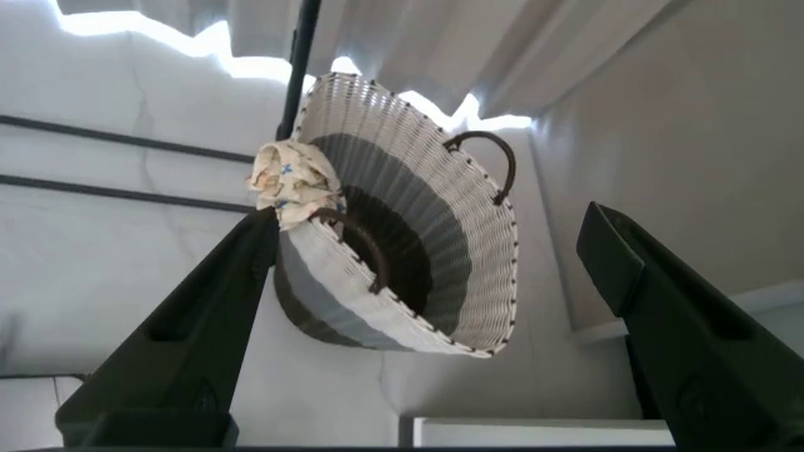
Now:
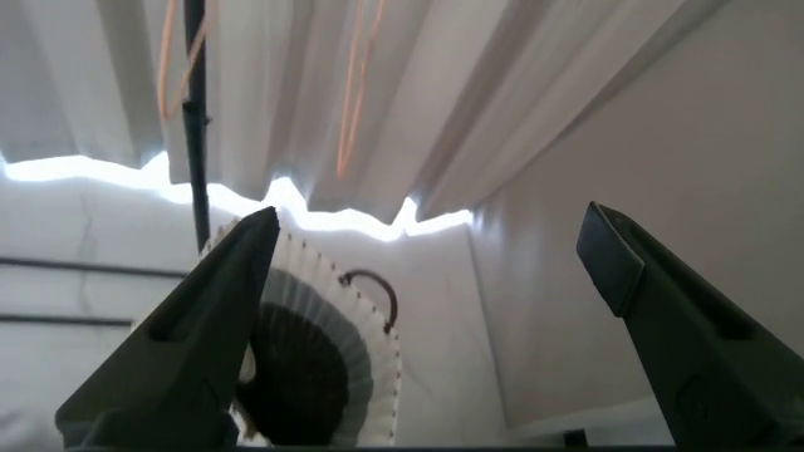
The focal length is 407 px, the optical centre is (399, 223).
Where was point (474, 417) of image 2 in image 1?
[539, 320]
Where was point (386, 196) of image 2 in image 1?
[450, 86]
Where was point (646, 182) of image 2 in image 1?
[770, 64]
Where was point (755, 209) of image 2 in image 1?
out of view
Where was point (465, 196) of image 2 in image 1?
[532, 97]
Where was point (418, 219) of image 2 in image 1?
[481, 115]
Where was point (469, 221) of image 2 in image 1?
[532, 126]
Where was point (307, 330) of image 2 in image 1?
[383, 219]
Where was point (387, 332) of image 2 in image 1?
[498, 202]
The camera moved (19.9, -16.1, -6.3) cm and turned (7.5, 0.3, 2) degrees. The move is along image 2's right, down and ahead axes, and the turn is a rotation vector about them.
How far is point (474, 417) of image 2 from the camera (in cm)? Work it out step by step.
Match in image 1: (539, 320)
Lens distortion: small
Without the rotation = (539, 320) rotated by (-7.5, -0.3, -2) degrees = (547, 373)
Disparity in x = 547 - 474 = 73 px
Pixels from centre = 547 - 399 = 148 px
Depth = (focal length * move right - pixels from centre * move ahead) / disparity = (407 * 19.9 - 148 * (-6.3)) / 73 = (8099.3 - (-932.4)) / 73 = 9031.7 / 73 = 123.7 cm
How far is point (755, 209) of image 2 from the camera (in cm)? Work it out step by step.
Match in image 1: out of view, so can't triangulate
Estimated depth: about 78.9 cm
